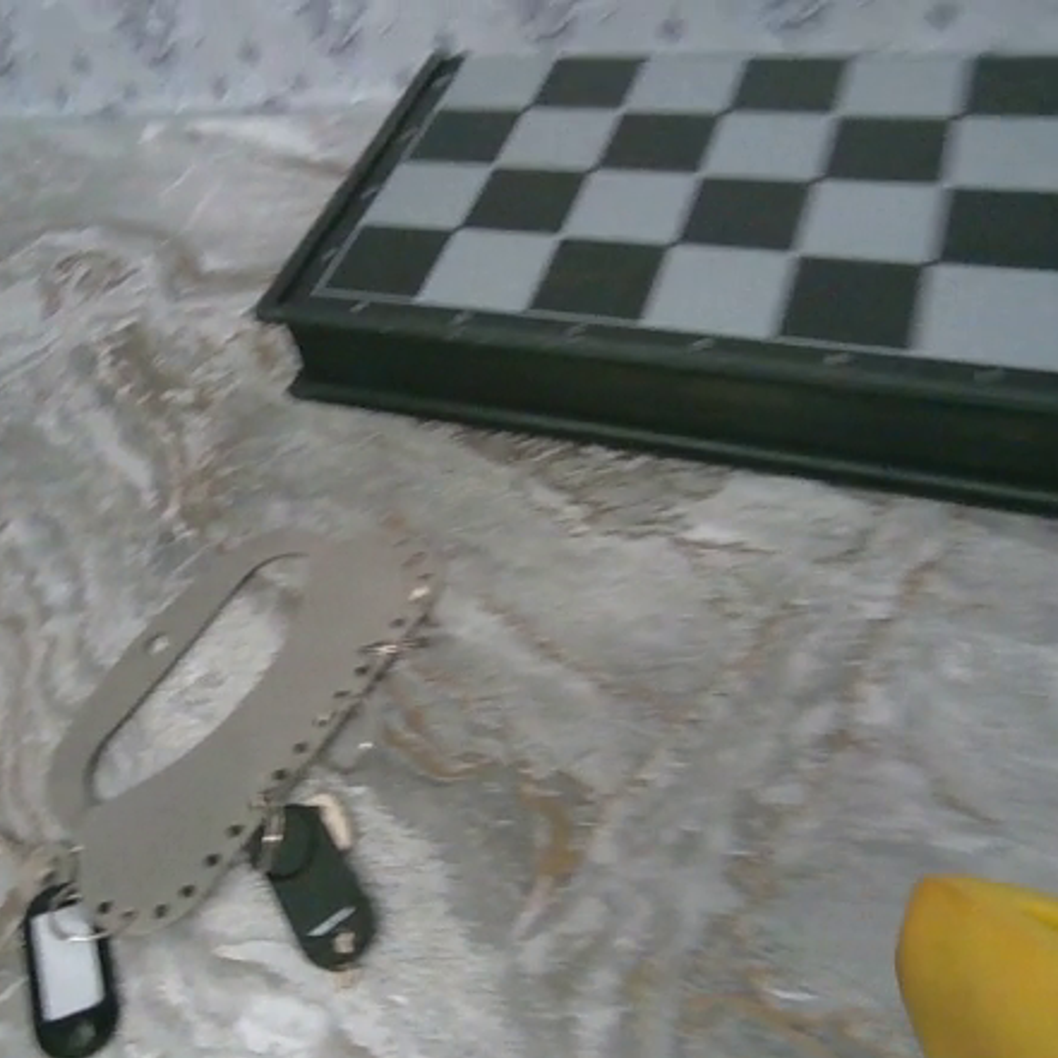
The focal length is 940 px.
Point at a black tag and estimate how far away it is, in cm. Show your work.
Location: (75, 1006)
Edge pixels: (29, 978), (113, 967)
Size in pixels = √((113 − 29)² + (978 − 967)²) = 85 px
Physical size ≈ 2.3 cm
Depth = focal length × physical size / size in pixels = 940 × 2.3 / 85 = 25.4 cm
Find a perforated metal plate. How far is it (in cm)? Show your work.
Location: (161, 840)
Edge pixels: (80, 882), (347, 543)
Size in pixels = √((347 − 80)² + (882 − 543)²) = 432 px
Physical size ≈ 13.4 cm
Depth = focal length × physical size / size in pixels = 940 × 13.4 / 432 = 29.2 cm
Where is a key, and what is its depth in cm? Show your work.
Location: (325, 905)
Edge pixels: (280, 822), (357, 964)
Size in pixels = √((357 − 280)² + (964 − 822)²) = 162 px
Physical size ≈ 4.5 cm
Depth = focal length × physical size / size in pixels = 940 × 4.5 / 162 = 26.1 cm
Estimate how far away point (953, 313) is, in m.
0.27
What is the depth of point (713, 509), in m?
0.30
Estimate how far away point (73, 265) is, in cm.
46.2
